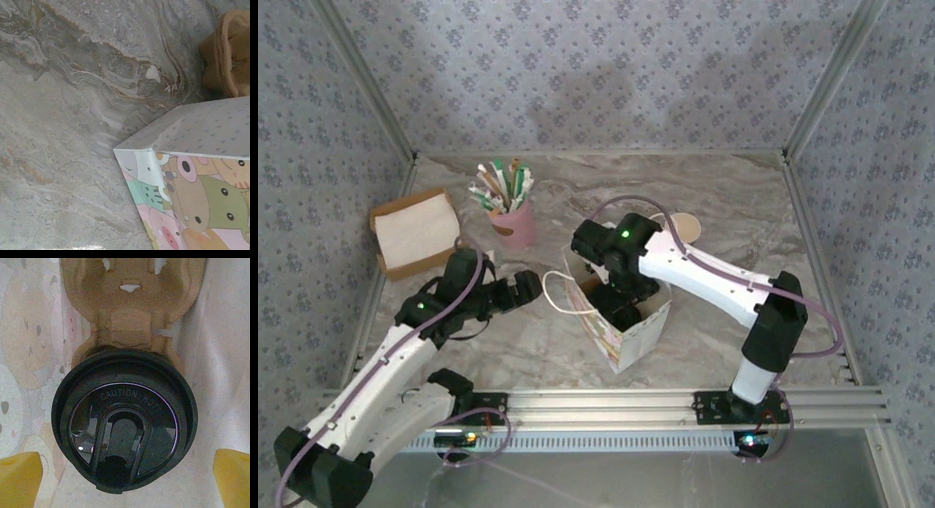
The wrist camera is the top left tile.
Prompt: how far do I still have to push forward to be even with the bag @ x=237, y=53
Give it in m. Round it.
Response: around 0.30m

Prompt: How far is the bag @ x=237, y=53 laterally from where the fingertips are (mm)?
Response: right: 158mm

